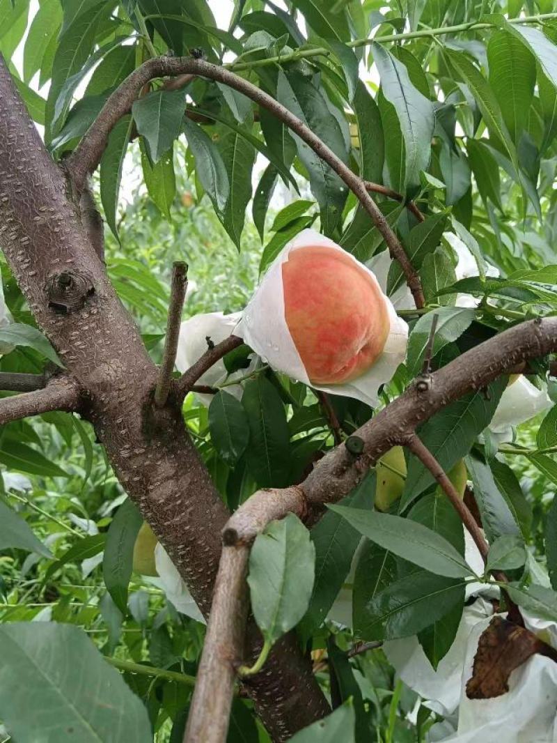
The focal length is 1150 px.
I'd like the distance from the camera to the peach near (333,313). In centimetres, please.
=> The depth is 69 cm.
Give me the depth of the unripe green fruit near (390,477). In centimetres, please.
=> The depth is 77 cm.
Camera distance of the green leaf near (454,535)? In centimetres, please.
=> 70 cm or so.
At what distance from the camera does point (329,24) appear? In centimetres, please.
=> About 78 cm.
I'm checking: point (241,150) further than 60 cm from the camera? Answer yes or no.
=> yes
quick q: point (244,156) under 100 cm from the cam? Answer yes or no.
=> yes
